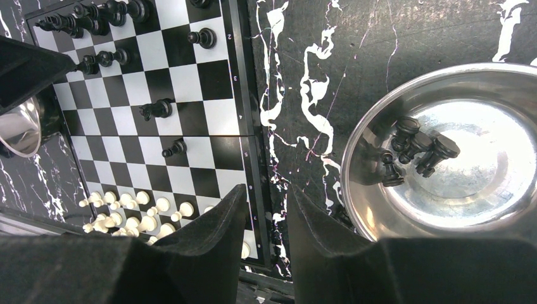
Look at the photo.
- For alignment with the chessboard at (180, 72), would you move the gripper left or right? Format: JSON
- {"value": "left"}
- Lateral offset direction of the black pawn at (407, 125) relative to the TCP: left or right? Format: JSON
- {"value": "right"}
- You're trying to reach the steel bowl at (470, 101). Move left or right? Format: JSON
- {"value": "right"}
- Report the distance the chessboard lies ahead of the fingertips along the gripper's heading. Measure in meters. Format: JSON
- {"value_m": 0.131}
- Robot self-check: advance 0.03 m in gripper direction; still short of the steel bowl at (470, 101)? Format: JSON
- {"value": true}
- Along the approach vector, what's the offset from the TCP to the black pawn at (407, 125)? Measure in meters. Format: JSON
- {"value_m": 0.056}
